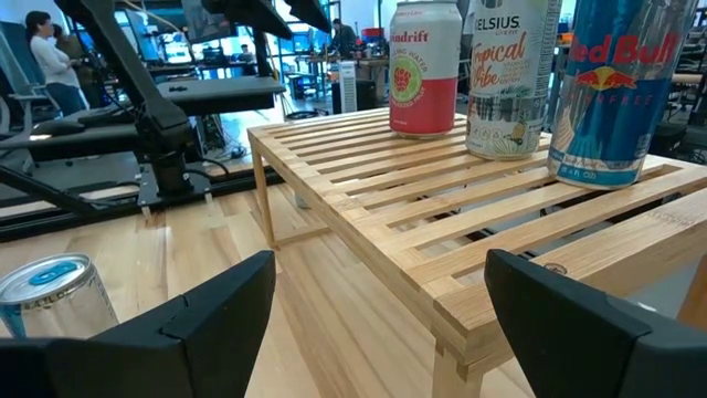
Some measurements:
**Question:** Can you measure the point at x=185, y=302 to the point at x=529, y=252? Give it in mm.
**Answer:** Roughly 162 millimetres.

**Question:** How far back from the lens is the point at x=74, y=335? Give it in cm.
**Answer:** Roughly 22.8 centimetres.

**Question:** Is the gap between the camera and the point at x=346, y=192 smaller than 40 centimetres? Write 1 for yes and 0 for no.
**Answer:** 1

